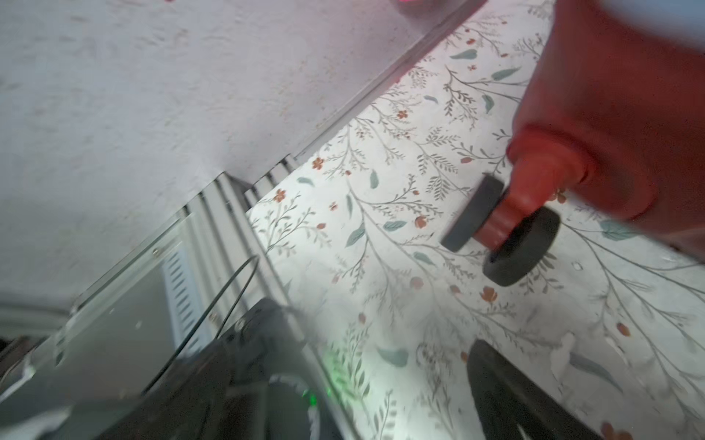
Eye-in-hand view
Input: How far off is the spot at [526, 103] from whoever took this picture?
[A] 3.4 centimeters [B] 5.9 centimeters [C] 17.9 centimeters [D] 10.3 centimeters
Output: C
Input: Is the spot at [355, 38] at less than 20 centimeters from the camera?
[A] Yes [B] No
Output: B
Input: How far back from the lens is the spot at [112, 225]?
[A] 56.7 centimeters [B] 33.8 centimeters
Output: B
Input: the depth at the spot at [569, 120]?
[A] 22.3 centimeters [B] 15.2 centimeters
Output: B
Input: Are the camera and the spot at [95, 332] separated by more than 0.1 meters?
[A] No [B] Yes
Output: B
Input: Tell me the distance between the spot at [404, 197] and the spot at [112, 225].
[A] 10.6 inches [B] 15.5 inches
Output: B
